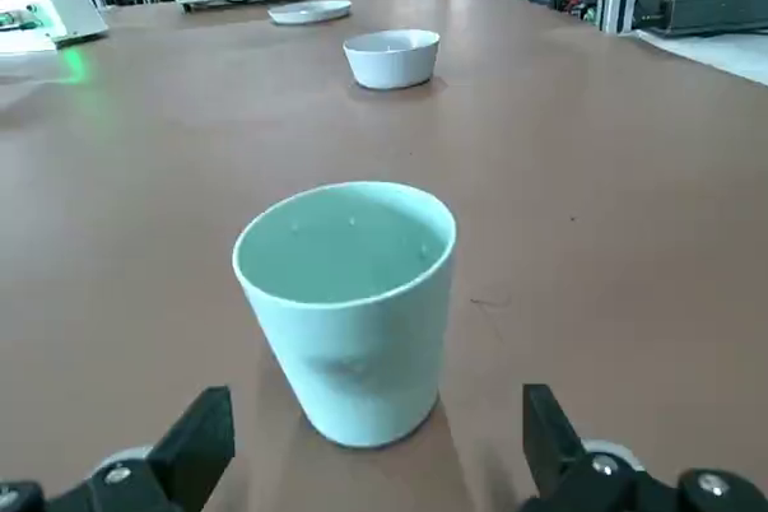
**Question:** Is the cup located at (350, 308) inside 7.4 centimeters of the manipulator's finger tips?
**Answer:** Yes.

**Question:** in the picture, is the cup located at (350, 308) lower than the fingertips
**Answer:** No.

